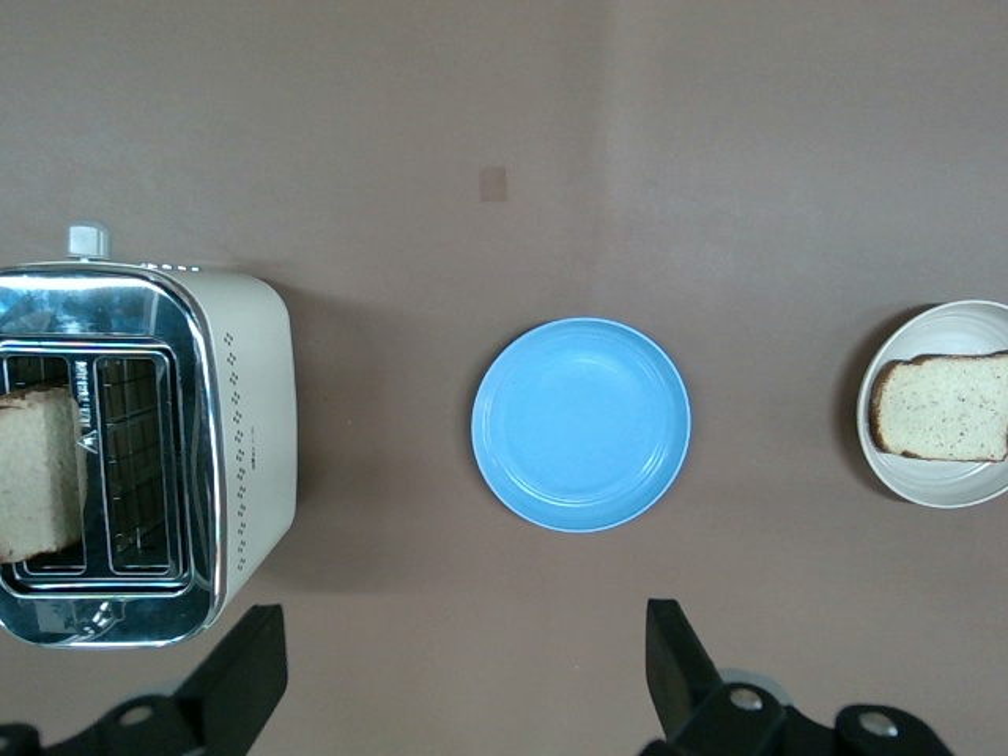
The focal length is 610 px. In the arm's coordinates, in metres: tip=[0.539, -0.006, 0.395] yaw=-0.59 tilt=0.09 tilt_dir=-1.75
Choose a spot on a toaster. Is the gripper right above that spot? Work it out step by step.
Toaster: at (174, 355)
Going straight down, the gripper lands at: (482, 383)
Offset right in the picture ≈ -0.183 m
Offset up in the picture ≈ 0.048 m
Picture right, in the arm's axes = (cos(yaw), sin(yaw)) = (cos(-0.59), sin(-0.59)) = (0.831, -0.556)
Picture up, in the arm's axes = (-sin(yaw), cos(yaw)) = (0.556, 0.831)
Move = offset right · picture right + offset up · picture up = -0.183 · (0.831, -0.556) + 0.048 · (0.556, 0.831) = (-0.125, 0.142) m
Goal = tip + move = (0.539, -0.006) + (-0.125, 0.142) = (0.414, 0.136) m
Length of the move = √((-0.125)² + 0.142²) = 0.189 m
Lined up (within 0.02 m)? 0.189 ≥ 0.02, so no
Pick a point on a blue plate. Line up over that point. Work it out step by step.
Blue plate: at (583, 402)
Going straight down, the gripper lands at: (482, 383)
Offset right in the picture ≈ 0.093 m
Offset up in the picture ≈ -0.023 m
Picture right, in the arm's axes = (cos(yaw), sin(yaw)) = (cos(-0.59), sin(-0.59)) = (0.831, -0.556)
Picture up, in the arm's axes = (-sin(yaw), cos(yaw)) = (0.556, 0.831)
Move = offset right · picture right + offset up · picture up = 0.093 · (0.831, -0.556) + (-0.023) · (0.556, 0.831) = (0.064, -0.071) m
Goal = tip + move = (0.539, -0.006) + (0.064, -0.071) = (0.603, -0.077) m
Length of the move = √(0.064² + (-0.071)²) = 0.096 m
Lined up before moving (within 0.02 m)? 0.096 ≥ 0.02, so no
